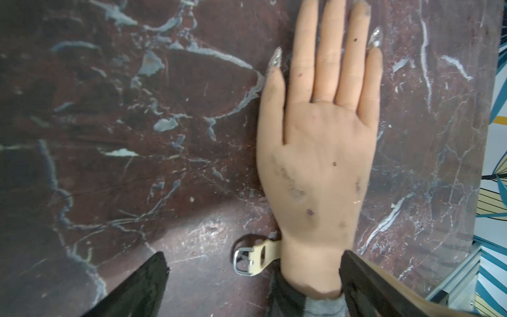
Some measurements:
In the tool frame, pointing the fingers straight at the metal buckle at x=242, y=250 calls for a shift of 0.8 centimetres to the left and 3.7 centimetres down.
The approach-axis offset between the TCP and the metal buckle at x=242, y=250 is 3.3 centimetres.
